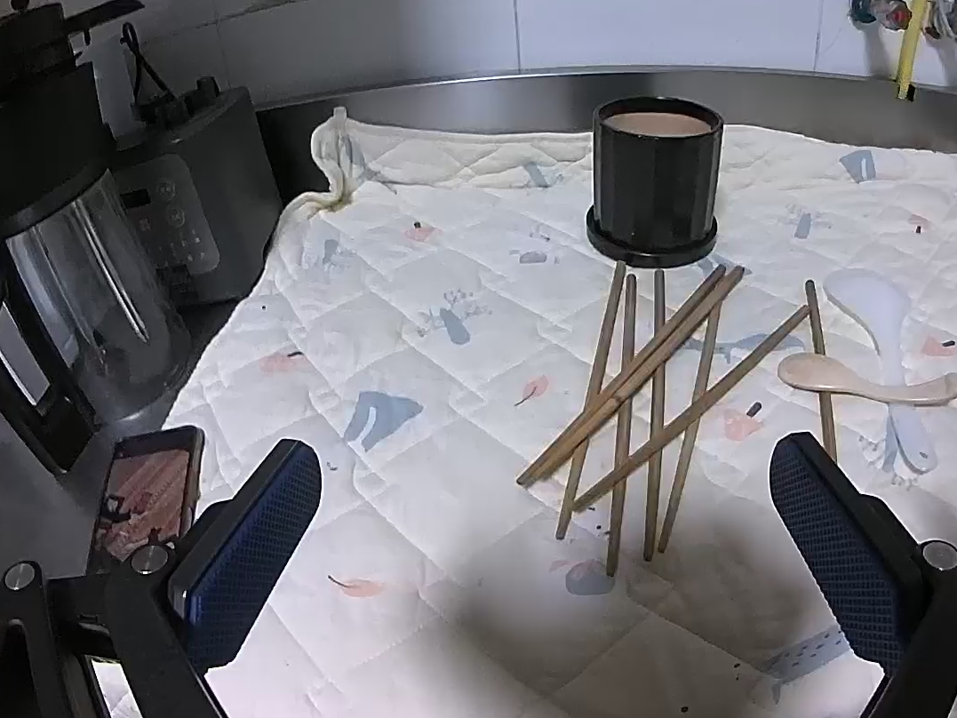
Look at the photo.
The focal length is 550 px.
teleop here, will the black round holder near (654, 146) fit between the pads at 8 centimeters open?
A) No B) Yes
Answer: A) No
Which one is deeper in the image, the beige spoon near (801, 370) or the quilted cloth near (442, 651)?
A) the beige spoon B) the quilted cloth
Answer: A) the beige spoon
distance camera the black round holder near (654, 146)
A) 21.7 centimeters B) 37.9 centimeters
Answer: B) 37.9 centimeters
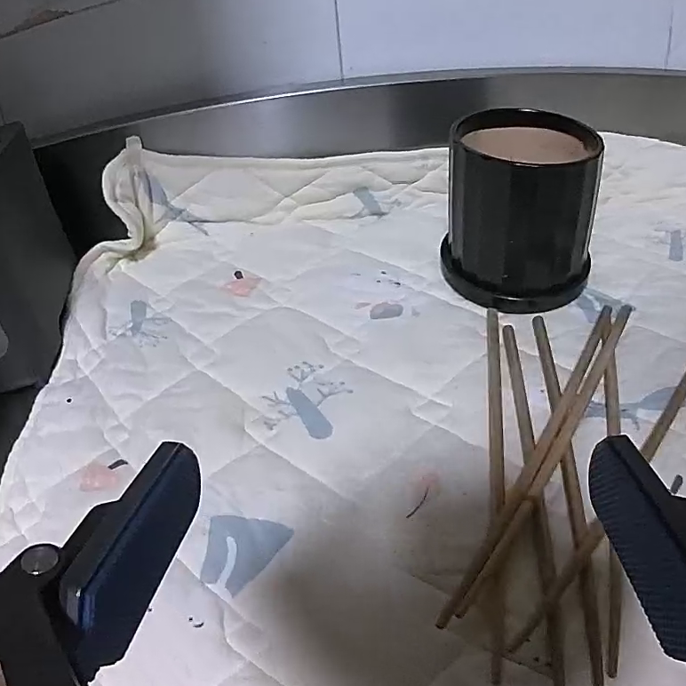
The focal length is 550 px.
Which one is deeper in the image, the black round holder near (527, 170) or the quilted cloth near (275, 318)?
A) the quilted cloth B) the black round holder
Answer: A) the quilted cloth
